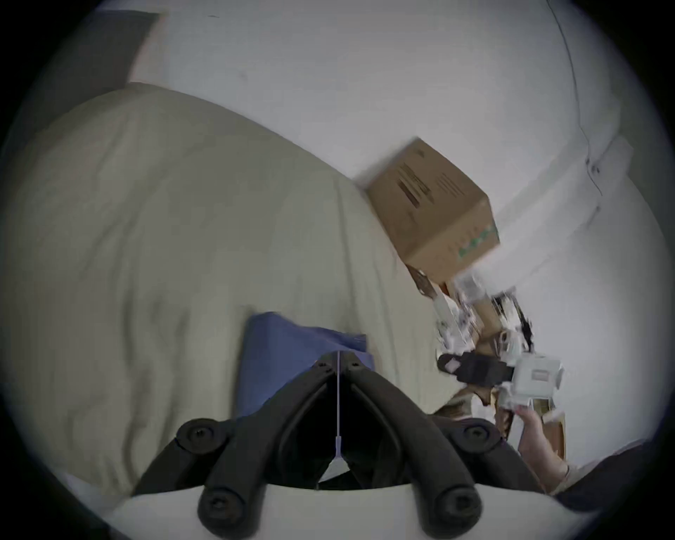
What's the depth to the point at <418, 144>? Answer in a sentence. The point at <418, 144> lies at roughly 965mm from the camera.
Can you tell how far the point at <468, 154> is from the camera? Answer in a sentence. Measured from the camera, the point at <468, 154> is 1063mm away.
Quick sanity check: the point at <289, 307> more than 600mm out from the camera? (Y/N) N
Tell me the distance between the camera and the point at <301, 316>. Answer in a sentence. The camera's distance to the point at <301, 316> comes out to 323mm.
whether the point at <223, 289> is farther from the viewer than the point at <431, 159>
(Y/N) N
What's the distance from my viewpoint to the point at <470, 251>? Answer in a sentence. The depth of the point at <470, 251> is 951mm.
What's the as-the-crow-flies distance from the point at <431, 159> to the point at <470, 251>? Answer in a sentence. The real-world distance between the point at <431, 159> and the point at <470, 251> is approximately 548mm.
